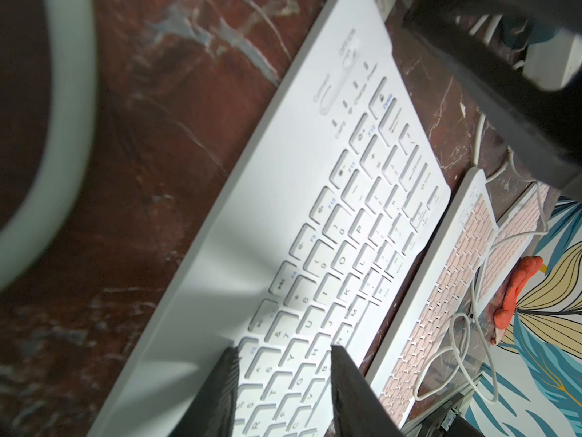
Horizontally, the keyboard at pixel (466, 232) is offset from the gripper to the right.
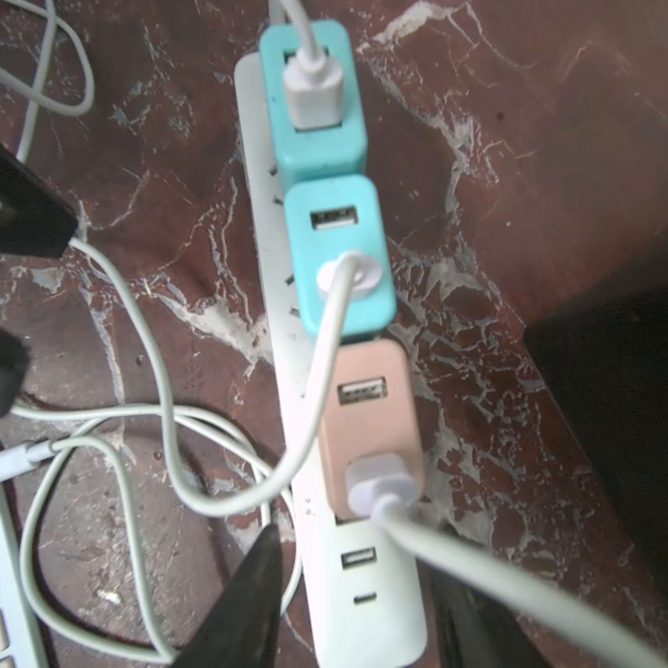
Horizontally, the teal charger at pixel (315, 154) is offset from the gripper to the left.
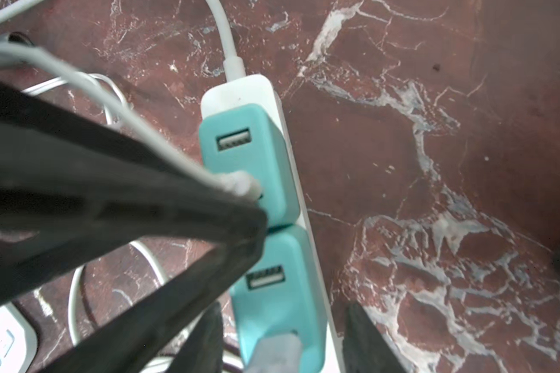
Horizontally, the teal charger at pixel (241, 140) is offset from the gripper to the left.
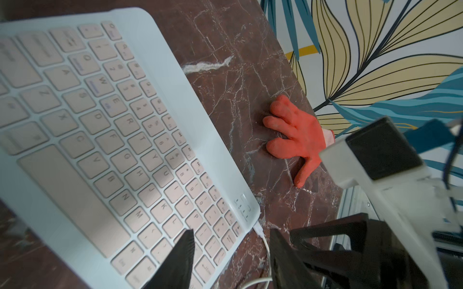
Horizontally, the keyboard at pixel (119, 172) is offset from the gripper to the left.
